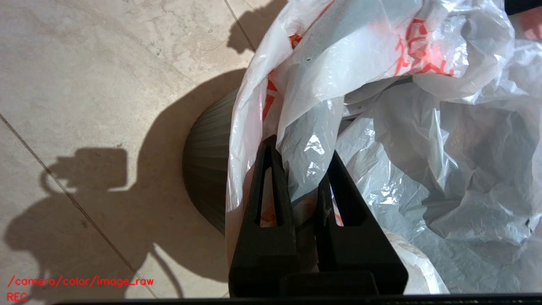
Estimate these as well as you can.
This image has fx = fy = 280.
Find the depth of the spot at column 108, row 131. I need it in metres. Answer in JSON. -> {"answer_m": 0.338}
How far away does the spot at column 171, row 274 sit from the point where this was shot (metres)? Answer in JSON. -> {"answer_m": 0.368}
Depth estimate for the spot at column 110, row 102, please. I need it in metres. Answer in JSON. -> {"answer_m": 0.340}
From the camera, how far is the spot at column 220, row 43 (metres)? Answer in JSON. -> {"answer_m": 0.399}
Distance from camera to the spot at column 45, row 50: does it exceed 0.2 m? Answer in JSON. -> {"answer": true}
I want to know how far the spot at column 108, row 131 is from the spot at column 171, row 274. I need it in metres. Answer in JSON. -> {"answer_m": 0.202}
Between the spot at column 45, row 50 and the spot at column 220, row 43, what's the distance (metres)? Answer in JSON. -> {"answer_m": 0.207}
